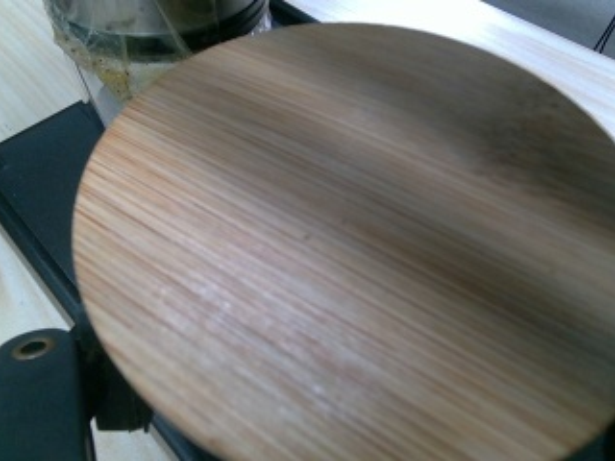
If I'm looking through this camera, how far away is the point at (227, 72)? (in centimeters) 8.4
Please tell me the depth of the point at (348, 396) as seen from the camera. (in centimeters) 5.5
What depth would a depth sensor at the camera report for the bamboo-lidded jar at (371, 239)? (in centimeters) 6.6
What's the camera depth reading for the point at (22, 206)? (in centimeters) 17.2
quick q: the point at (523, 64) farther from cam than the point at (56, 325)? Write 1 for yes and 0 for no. 1
